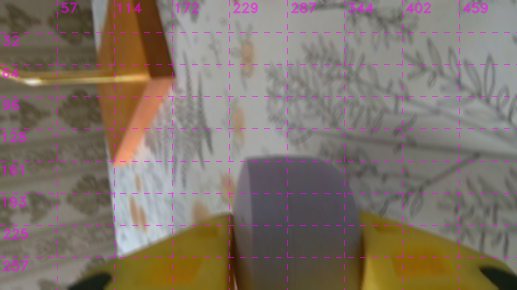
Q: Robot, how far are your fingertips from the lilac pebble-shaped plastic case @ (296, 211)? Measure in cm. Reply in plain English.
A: I estimate 1.9 centimeters.
